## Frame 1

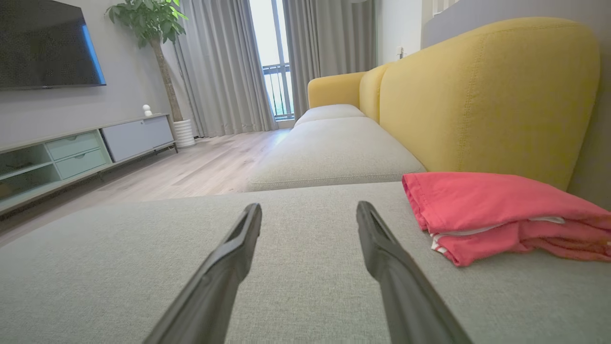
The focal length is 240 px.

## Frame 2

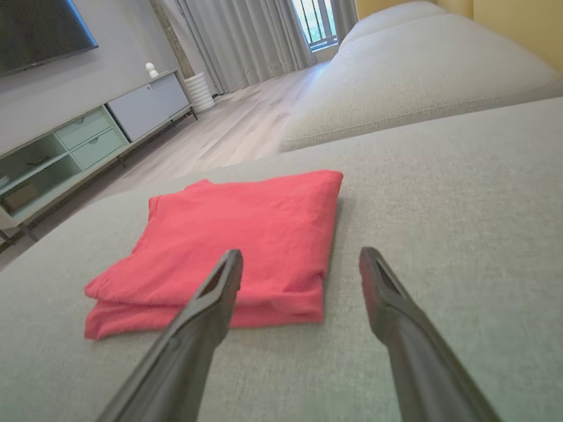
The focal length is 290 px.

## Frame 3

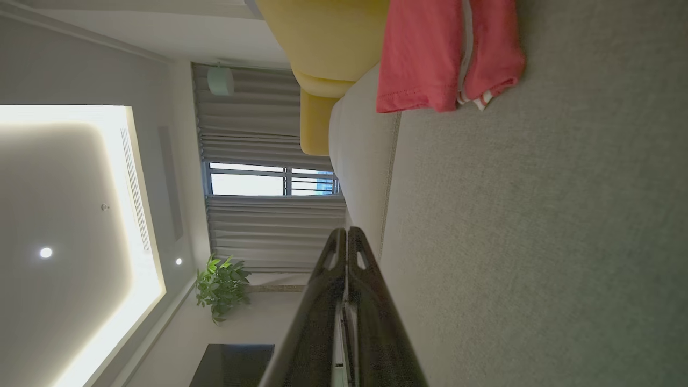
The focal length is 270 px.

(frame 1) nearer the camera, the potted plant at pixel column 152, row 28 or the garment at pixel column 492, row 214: The garment
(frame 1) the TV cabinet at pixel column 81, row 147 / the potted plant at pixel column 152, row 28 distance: 177 cm
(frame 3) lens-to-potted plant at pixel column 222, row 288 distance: 327 cm
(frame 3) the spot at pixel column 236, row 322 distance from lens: 324 cm
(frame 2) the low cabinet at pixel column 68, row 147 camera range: 193 cm
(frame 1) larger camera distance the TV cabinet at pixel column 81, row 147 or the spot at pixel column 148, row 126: The spot at pixel column 148, row 126
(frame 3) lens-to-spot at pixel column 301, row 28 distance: 60 cm
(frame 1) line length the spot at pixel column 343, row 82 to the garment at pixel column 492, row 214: 262 cm
